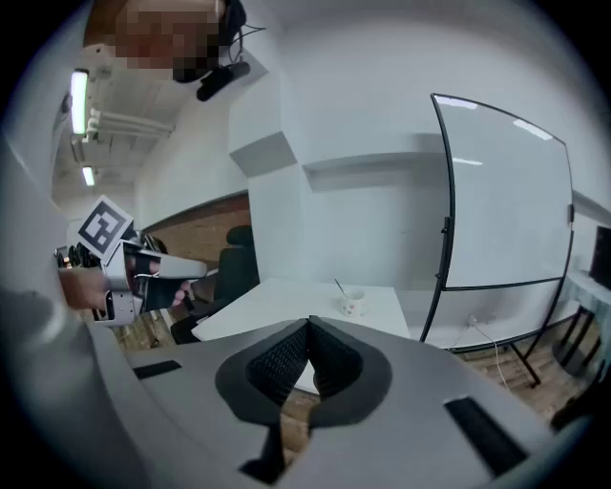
Question: What depth would a depth sensor at the camera report for the white table at (278, 300)? Tell me briefly.
Answer: Depth: 67.2 cm.

Question: How far is point (361, 168) from me, looking through this camera? Tell me briefly.
Answer: That's 77.4 cm.

Question: Guess how far point (233, 172) is from the lens. Tell me briefly.
Answer: Looks like 101.3 cm.

Question: How far is the small white cup from me, looking through this camera? Tell me briefly.
Answer: 48.3 cm.

